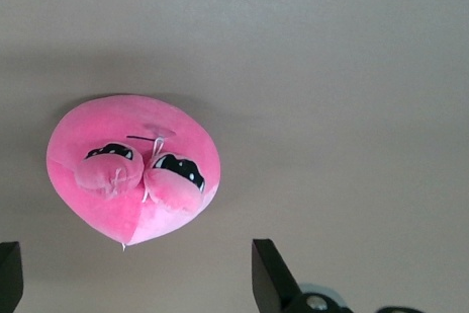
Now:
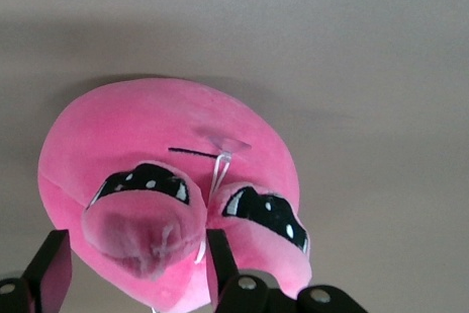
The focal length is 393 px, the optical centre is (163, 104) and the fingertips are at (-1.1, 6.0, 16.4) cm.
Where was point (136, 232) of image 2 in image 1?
[102, 173]
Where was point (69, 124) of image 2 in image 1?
[65, 125]
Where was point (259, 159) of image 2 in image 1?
[185, 143]
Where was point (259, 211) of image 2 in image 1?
[174, 166]
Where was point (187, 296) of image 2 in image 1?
[140, 225]
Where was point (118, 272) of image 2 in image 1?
[95, 201]
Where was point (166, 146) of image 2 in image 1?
[125, 134]
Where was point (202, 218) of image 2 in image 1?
[139, 167]
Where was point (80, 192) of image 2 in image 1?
[73, 164]
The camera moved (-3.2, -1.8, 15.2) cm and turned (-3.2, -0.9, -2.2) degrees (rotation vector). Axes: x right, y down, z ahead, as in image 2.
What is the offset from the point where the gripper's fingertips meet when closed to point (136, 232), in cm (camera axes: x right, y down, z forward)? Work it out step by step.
Match in image 1: (102, 173)
Lens distortion: small
Without the rotation = (102, 173) rotated by (3.2, 0.9, 2.2) degrees = (107, 148)
Shift in y = 148 - 232 = -84 px
Pixels from centre = 148 - 104 = 44 px
Depth = (focal length * move down - pixels from centre * move ahead) / shift = (393 * (-1.8) - 44 * 15.2) / (-84) = (-707.4 - 668.8) / (-84) = -1376.2 / (-84) = 16.4 cm
Right of the camera = (x - centre x) * depth / focal length = (136 - 163) * 16.4 / 393 = -1.1 cm
Down from the camera = (y - centre y) * depth / focal length = (232 - 104) * 16.4 / 393 = 5.3 cm
Offset = (right, down, depth) - fingertips = (-1.1, 5.3, 16.4) - (-1.1, 6.0, 16.4) = (0.0, -0.7, 0.0) cm
Between the fingers? yes
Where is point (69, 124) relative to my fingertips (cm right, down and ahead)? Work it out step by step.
Match in image 1: (65, 125)
Lens distortion: small
Without the rotation = (65, 125) rotated by (3.2, 0.9, 2.2) degrees = (71, 99)
Shift in y = 99 - 124 = -25 px
Pixels from centre = 99 - 104 = -5 px
Depth = (focal length * move down - pixels from centre * move ahead) / shift = (393 * (-1.8) - (-5) * 15.2) / (-25) = (-707.4 - (-76)) / (-25) = -631.4 / (-25) = 25.3 cm
Right of the camera = (x - centre x) * depth / focal length = (69 - 163) * 25.3 / 393 = -6.1 cm
Down from the camera = (y - centre y) * depth / focal length = (124 - 104) * 25.3 / 393 = 1.3 cm
Offset = (right, down, depth) - fingertips = (-6.1, 1.3, 25.3) - (-1.1, 6.0, 16.4) = (-5.0, -4.7, 8.9) cm
Between the fingers? no
